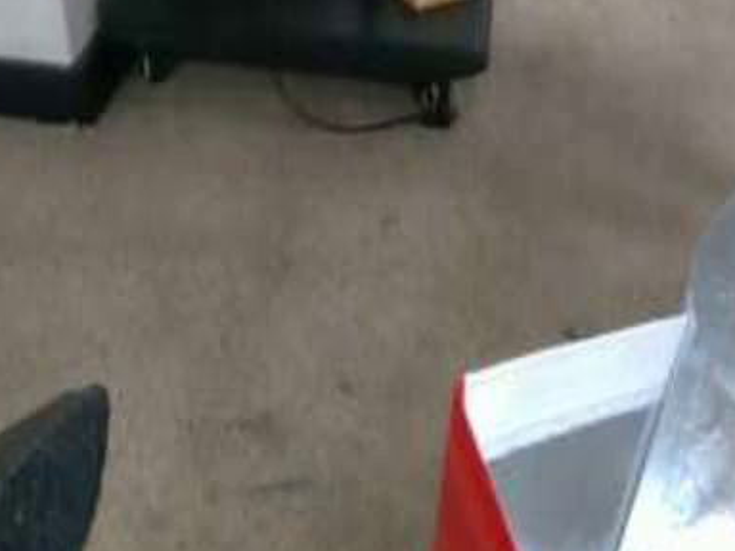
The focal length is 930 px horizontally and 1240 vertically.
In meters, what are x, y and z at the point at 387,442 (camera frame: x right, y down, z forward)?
(0.016, 0.099, 0.713)

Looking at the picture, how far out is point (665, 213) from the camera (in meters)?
0.936

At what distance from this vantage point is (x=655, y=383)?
32.9cm

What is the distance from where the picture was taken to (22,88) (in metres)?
0.994

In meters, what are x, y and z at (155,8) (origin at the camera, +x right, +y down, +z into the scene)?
(-0.226, -0.213, 1.026)

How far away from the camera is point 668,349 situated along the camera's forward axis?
32.9 cm

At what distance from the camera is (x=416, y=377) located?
76.4cm

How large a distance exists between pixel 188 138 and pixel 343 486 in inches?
16.52

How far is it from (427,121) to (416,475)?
0.420m

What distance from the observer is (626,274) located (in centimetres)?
86.6

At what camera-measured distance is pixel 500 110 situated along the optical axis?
1.062 metres

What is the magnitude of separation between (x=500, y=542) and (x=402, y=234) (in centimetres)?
63.3

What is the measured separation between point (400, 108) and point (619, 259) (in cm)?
29.4

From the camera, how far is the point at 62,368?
0.755m

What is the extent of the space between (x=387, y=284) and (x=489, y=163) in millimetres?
205

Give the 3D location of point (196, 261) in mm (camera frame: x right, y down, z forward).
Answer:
(-155, -7, 856)

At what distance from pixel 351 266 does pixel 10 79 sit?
1.337ft

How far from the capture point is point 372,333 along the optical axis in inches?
31.44
